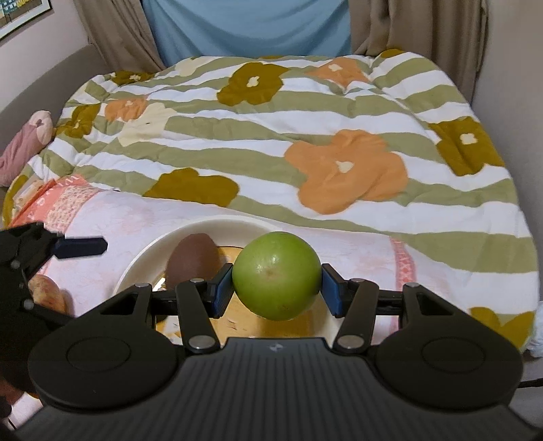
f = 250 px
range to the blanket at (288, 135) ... 62 centimetres
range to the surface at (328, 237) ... 25 centimetres
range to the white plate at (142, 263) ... 21 centimetres
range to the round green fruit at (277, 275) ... 11 centimetres
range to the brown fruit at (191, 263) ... 19 centimetres
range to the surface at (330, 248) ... 23 centimetres
